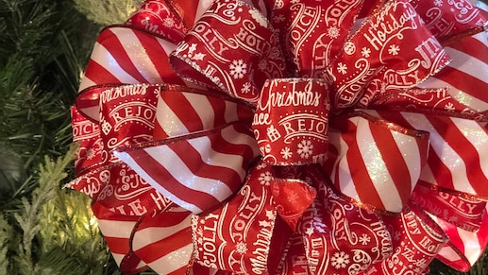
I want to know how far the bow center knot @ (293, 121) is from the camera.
~526 mm
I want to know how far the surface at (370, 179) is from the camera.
~539 mm
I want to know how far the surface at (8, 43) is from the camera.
~726 mm
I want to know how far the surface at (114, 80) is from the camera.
~585 mm
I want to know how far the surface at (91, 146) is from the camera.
~621 mm
